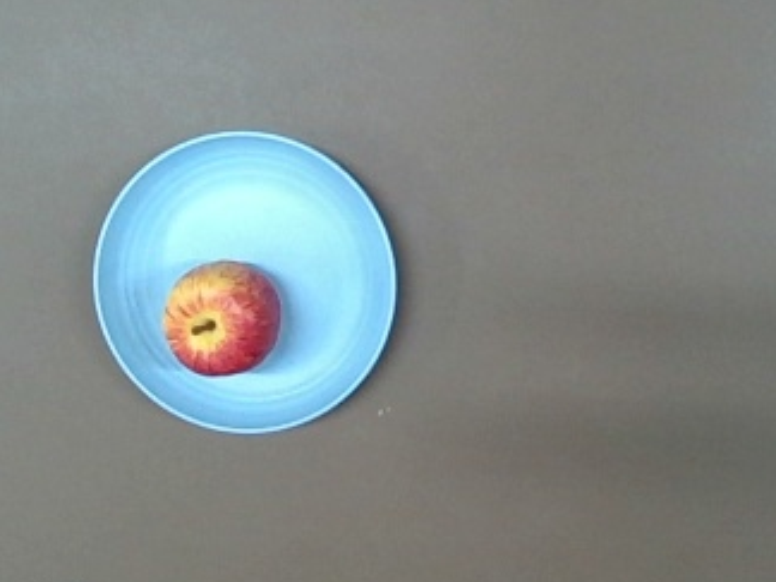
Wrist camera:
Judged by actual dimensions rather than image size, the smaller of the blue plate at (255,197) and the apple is the apple.
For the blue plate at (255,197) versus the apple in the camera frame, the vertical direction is up.
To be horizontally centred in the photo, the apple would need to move right.
